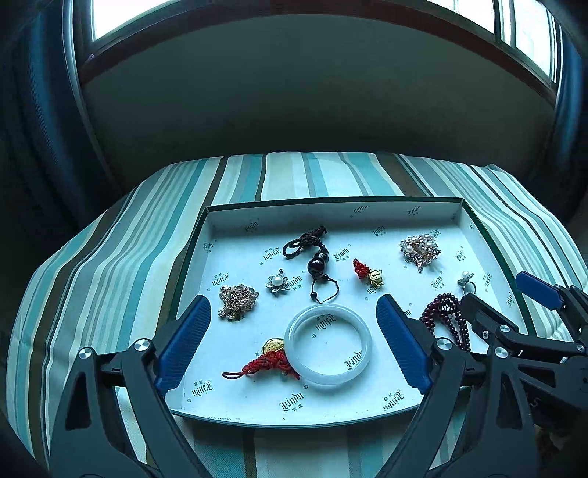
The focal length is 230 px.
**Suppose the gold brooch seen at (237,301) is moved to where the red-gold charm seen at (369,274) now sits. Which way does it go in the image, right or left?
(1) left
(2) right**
2

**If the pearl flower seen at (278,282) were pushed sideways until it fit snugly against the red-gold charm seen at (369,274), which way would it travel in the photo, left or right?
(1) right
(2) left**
1

